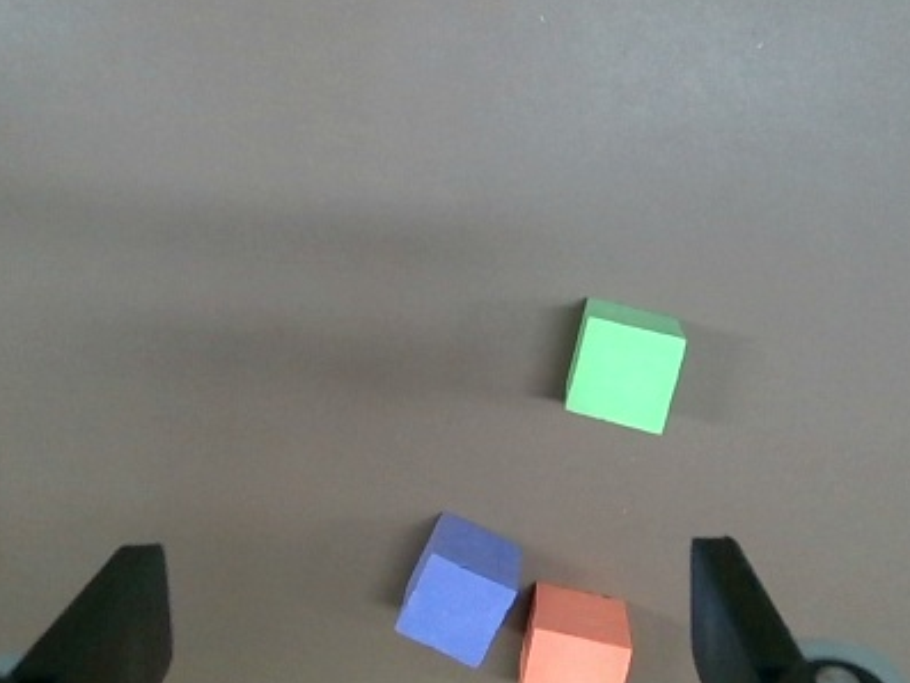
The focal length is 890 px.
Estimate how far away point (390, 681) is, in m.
0.62
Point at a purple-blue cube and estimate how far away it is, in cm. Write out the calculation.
Position in the image: (459, 590)
Endpoints: (435, 649), (490, 530)
Size in the image = sqrt((490 - 435)^2 + (649 - 530)^2) = 131 px
True size: about 8.1 cm
Depth = focal length * true size / size in the image = 890 * 8.1 / 131 = 55.0 cm
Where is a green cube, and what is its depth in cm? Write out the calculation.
Position in the image: (624, 365)
Endpoints: (611, 422), (639, 311)
Size in the image = sqrt((639 - 611)^2 + (422 - 311)^2) = 114 px
True size: about 6.9 cm
Depth = focal length * true size / size in the image = 890 * 6.9 / 114 = 53.9 cm
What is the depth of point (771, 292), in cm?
57.1
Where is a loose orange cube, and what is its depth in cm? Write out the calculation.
Position in the image: (576, 658)
Endpoints: (523, 646), (628, 670)
Size in the image = sqrt((628 - 523)^2 + (670 - 646)^2) = 108 px
True size: about 6.7 cm
Depth = focal length * true size / size in the image = 890 * 6.7 / 108 = 55.2 cm
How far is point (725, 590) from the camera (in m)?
0.13
